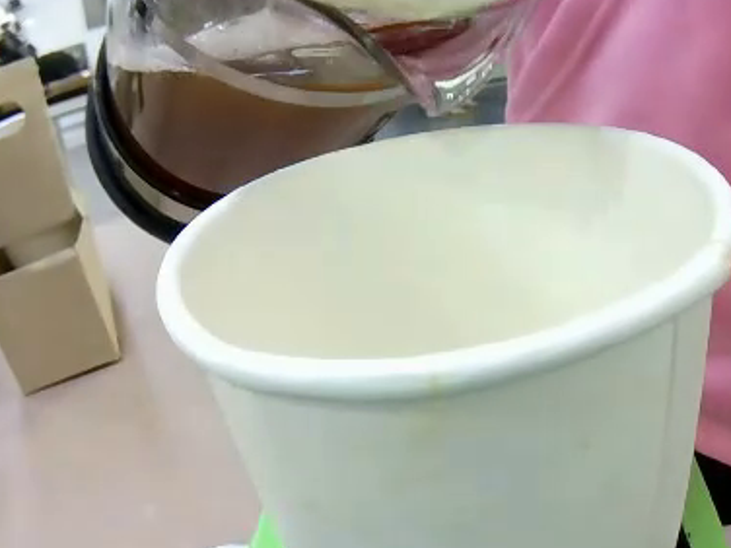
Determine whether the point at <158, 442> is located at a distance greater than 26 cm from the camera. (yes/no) yes
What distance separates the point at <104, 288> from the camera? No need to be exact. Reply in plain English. That's 55 cm.
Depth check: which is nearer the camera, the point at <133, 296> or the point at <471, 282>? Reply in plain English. The point at <471, 282> is the nearer one.
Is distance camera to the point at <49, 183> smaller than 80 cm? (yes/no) yes
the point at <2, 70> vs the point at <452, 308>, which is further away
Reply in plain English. I think the point at <2, 70>.
